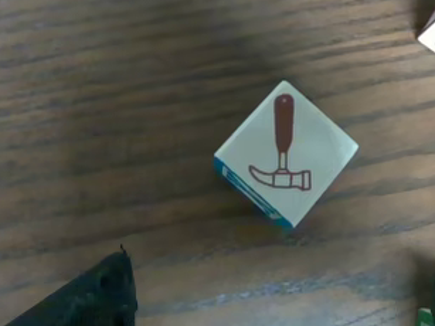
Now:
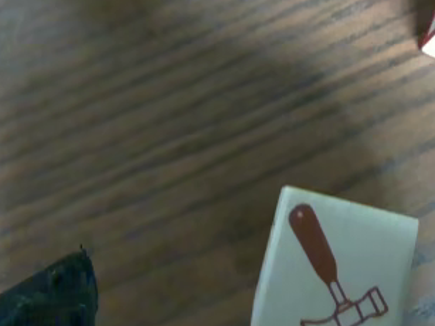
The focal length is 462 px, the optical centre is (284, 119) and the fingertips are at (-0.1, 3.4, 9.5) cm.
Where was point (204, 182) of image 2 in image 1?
[238, 99]
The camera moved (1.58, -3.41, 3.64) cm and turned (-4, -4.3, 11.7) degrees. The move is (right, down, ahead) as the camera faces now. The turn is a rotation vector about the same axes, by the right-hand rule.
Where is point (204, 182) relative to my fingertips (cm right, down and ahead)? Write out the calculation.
Same point in image 1: (238, 99)
Lens distortion: small
Without the rotation = (238, 99) rotated by (4, 4.3, -11.7) degrees = (266, 73)
Shift in y = 73 - 182 = -109 px
Pixels from centre = 73 - 119 = -46 px
Depth = (focal length * move down - pixels from centre * move ahead) / shift = (462 * (-3.41) - (-46) * 3.64) / (-109) = (-1575.42 - (-167.44)) / (-109) = -1407.98 / (-109) = 12.9 cm
Right of the camera = (x - centre x) * depth / focal length = (204 - 284) * 12.9 / 462 = -2.2 cm
Down from the camera = (y - centre y) * depth / focal length = (182 - 119) * 12.9 / 462 = 1.8 cm
Offset = (right, down, depth) - fingertips = (-2.2, 1.8, 12.9) - (-0.1, 3.4, 9.5) = (-2.1, -1.6, 3.4) cm
Is that point where the fingertips would close? no
